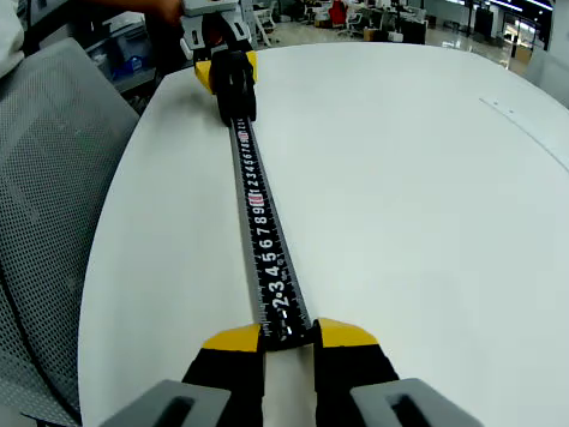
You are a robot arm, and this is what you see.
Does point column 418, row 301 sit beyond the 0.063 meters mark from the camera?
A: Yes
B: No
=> A
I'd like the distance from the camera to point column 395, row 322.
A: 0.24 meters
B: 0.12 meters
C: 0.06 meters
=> B
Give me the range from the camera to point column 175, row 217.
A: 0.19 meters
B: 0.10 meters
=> A
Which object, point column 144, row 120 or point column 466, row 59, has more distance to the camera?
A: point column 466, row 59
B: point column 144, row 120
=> A
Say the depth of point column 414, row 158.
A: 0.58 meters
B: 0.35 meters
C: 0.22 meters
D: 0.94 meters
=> C
